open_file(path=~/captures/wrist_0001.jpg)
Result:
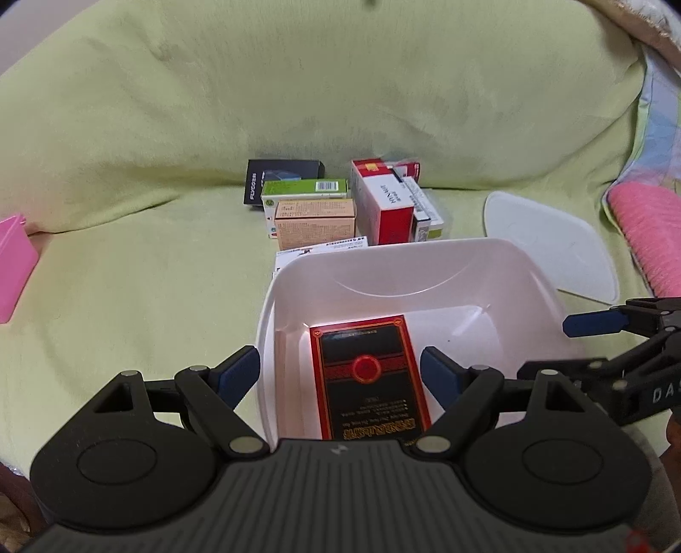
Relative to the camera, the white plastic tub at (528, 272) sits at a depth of thirty-one centimetres.
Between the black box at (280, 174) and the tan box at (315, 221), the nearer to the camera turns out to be the tan box.
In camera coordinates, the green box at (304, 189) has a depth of forty-three centimetres.
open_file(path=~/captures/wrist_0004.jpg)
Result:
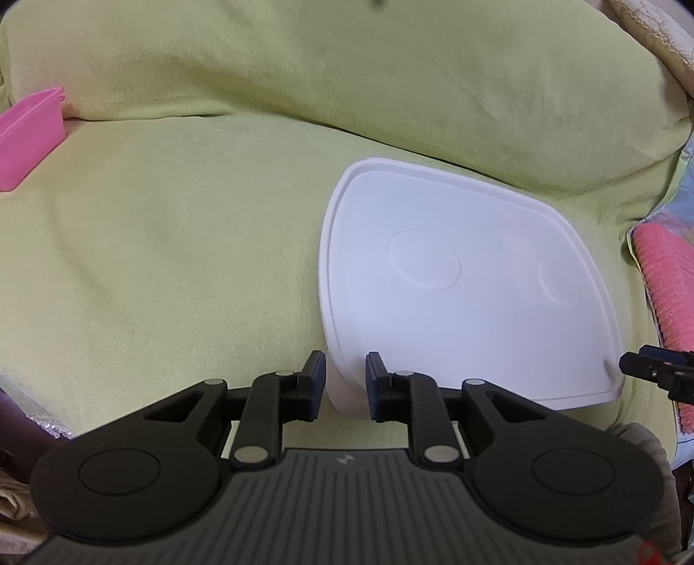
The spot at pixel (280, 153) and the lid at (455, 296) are forty centimetres apart.
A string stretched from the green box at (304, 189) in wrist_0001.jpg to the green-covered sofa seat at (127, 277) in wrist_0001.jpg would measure thirty-four centimetres.
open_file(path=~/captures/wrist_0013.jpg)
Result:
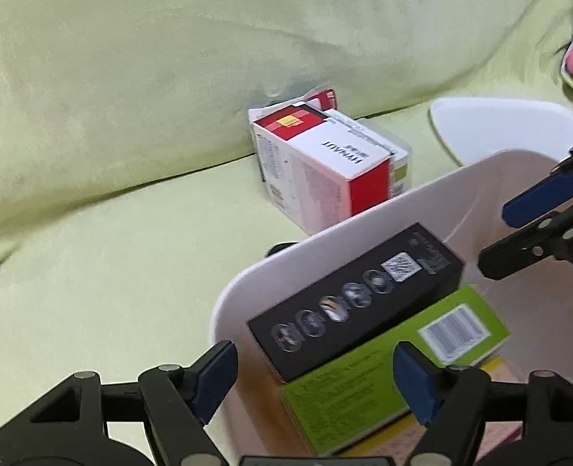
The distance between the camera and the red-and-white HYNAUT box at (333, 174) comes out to twenty-eight centimetres.
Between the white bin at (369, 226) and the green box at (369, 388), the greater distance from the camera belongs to the white bin.
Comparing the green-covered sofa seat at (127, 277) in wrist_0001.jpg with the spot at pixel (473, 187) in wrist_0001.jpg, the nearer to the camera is the green-covered sofa seat at (127, 277) in wrist_0001.jpg.
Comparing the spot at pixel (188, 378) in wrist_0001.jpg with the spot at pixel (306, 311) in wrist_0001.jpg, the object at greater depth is the spot at pixel (306, 311) in wrist_0001.jpg.
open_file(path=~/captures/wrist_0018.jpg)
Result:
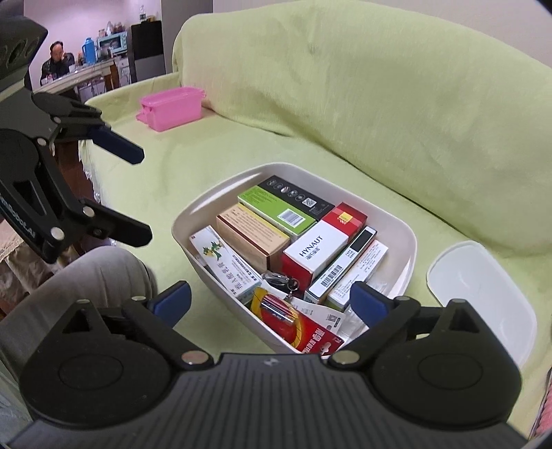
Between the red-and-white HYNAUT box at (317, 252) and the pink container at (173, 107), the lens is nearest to the red-and-white HYNAUT box.
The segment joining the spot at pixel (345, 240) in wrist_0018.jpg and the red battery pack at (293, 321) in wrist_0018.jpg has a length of twelve centimetres.
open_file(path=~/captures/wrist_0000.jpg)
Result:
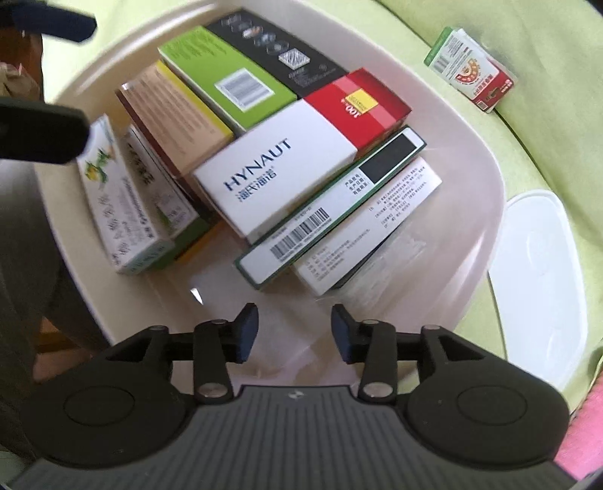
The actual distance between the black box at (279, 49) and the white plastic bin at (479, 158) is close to nineteen centimetres.
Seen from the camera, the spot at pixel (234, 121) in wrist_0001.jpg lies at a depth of forty-six centimetres.
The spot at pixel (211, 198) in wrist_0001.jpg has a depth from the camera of fifty-eight centimetres.
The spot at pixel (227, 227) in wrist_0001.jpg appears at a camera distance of fifty-two centimetres.
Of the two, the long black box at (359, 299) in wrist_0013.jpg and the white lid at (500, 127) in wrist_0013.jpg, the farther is the white lid.
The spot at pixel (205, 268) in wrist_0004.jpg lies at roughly thirty-four centimetres from the camera.
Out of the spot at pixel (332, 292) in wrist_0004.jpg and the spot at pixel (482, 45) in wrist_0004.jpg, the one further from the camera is the spot at pixel (482, 45) in wrist_0004.jpg.
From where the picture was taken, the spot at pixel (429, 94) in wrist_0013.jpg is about fifty-three centimetres away.
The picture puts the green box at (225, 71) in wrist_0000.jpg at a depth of nineteen centimetres.
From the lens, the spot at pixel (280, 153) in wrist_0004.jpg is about forty-nine centimetres away.
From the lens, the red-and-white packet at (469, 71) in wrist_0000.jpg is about thirty-one centimetres away.
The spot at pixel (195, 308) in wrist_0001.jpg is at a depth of forty-two centimetres.
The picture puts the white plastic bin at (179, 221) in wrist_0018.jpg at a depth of thirty-four centimetres.
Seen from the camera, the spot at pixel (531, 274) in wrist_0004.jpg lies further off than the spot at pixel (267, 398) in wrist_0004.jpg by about sixteen centimetres.
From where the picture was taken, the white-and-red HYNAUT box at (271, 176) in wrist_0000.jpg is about seventeen centimetres away.
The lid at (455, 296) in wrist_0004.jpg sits twenty-one centimetres from the camera.
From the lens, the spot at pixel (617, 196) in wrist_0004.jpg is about fifty-three centimetres away.
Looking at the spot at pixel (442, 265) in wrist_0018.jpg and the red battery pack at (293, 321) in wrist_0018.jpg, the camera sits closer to the red battery pack at (293, 321) in wrist_0018.jpg.
